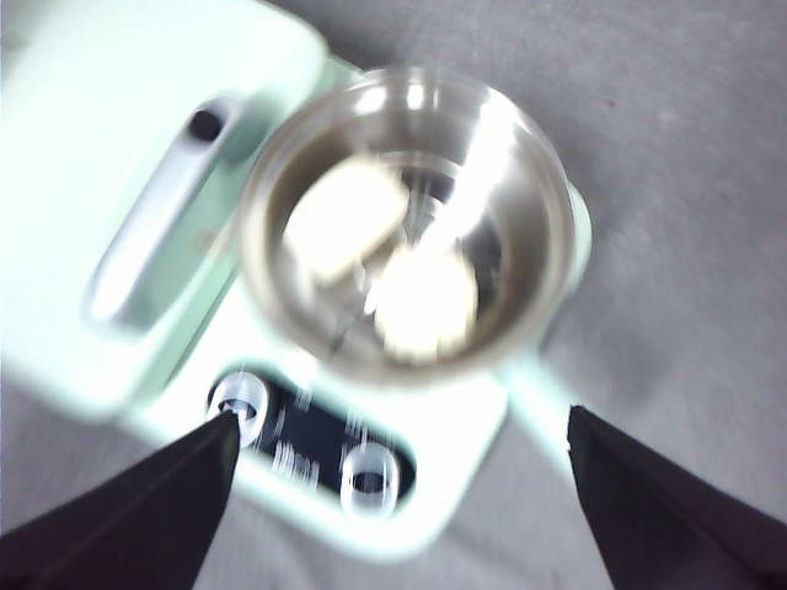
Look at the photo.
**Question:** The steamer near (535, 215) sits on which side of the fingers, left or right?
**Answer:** Right.

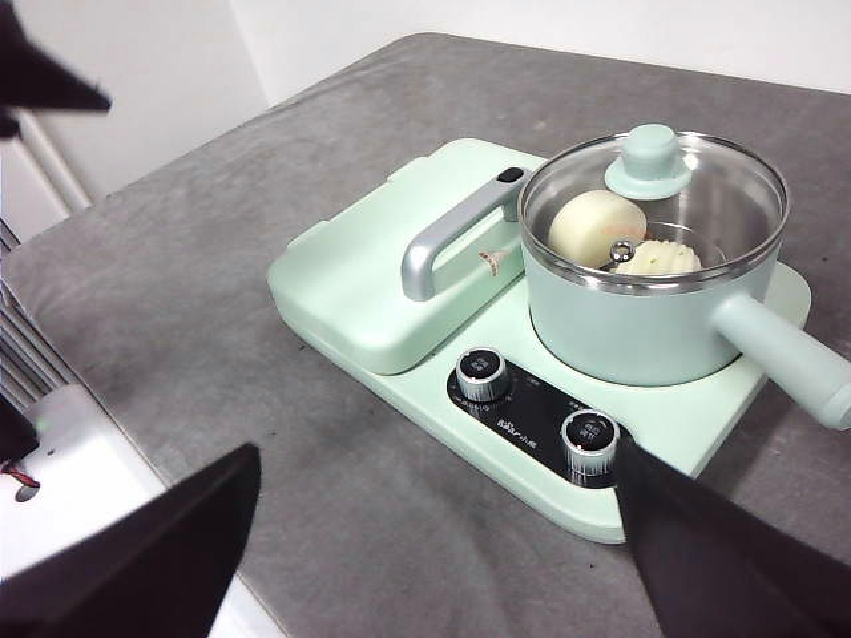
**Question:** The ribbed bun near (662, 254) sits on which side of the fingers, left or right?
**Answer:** Right.

